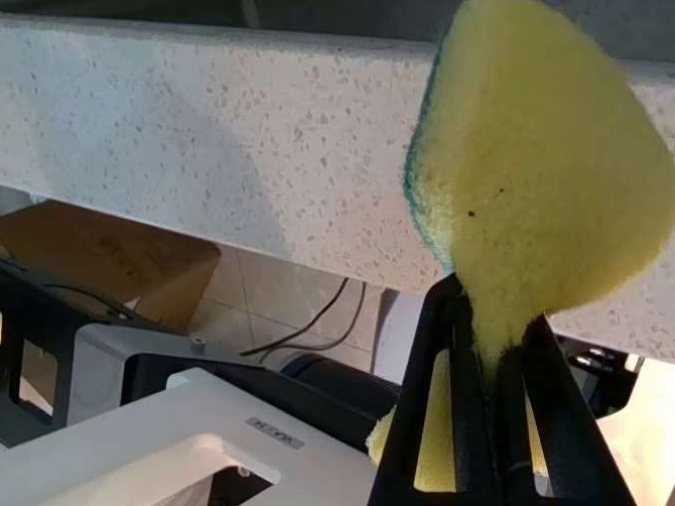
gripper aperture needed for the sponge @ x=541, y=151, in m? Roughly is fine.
about 0.05 metres
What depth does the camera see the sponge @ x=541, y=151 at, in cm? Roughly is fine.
about 13 centimetres
